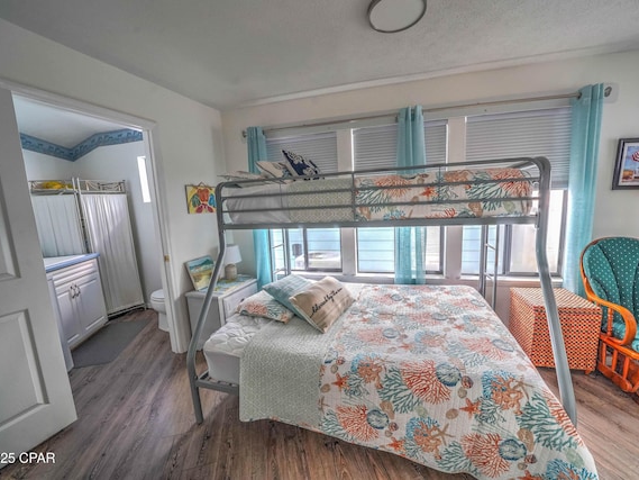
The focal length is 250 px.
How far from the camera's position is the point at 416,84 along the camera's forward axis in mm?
2402

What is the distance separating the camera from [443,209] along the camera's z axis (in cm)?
139

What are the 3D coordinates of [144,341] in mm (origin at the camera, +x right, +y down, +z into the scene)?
(-1972, 1151, 2942)

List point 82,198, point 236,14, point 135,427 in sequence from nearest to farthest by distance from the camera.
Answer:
point 236,14
point 135,427
point 82,198

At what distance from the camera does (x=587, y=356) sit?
1.87m

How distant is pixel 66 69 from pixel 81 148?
2.60 metres

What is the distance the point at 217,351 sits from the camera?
1638 millimetres

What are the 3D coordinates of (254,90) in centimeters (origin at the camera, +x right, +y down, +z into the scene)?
(-65, -153, 258)

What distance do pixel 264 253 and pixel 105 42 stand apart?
6.95 feet

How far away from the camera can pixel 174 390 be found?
7.05ft

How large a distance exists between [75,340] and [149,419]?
1735 mm

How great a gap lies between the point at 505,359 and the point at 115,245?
14.7 ft

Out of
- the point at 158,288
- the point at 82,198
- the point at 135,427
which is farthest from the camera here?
the point at 158,288

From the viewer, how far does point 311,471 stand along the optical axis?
1.40m

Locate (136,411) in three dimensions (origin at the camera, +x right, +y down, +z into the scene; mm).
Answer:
(-1370, 1301, 1959)

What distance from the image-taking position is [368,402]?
1.29 m

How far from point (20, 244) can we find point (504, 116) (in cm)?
385

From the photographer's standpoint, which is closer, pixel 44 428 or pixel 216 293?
pixel 44 428

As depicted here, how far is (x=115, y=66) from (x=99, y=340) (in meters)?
2.88

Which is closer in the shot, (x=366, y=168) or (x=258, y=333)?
(x=258, y=333)

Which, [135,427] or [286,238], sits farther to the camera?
[286,238]

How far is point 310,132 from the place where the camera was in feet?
9.06

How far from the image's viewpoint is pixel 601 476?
1.23m
